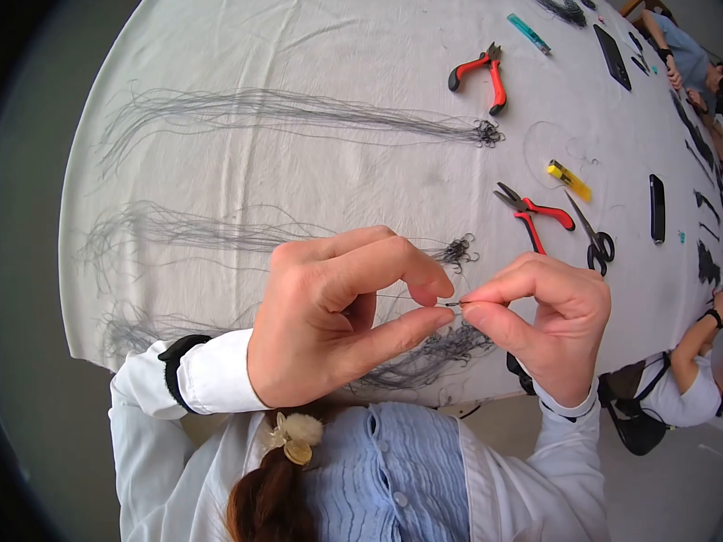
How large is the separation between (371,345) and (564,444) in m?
0.28

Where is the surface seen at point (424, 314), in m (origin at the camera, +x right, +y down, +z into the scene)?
(0.029, 0.021, 0.127)

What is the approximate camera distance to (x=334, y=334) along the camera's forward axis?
0.12 metres

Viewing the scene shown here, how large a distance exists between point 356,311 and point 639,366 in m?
1.18

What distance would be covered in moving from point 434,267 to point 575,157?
33.3 centimetres

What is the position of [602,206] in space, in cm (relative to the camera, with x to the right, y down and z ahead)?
(34.3, -9.7, 28.0)

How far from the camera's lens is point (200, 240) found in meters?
0.24

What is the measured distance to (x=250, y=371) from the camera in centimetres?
12.9

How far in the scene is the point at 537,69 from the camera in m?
0.25

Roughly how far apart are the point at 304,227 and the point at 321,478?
20.5cm

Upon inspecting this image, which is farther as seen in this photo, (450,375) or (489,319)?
(450,375)

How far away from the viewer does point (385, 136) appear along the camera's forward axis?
24.6 centimetres

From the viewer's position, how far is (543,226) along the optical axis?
272 millimetres

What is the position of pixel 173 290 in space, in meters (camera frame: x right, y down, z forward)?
(-0.197, 0.019, 0.240)

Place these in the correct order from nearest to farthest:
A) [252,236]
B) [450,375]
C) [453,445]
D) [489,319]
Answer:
[489,319] → [453,445] → [252,236] → [450,375]

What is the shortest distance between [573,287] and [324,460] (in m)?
0.20

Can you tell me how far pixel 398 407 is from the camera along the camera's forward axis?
0.793ft

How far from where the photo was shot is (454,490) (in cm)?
14.1

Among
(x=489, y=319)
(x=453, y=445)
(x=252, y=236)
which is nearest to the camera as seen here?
(x=489, y=319)

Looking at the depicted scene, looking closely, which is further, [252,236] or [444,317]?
[252,236]

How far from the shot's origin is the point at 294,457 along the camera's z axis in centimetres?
14.9

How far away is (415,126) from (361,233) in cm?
18.3
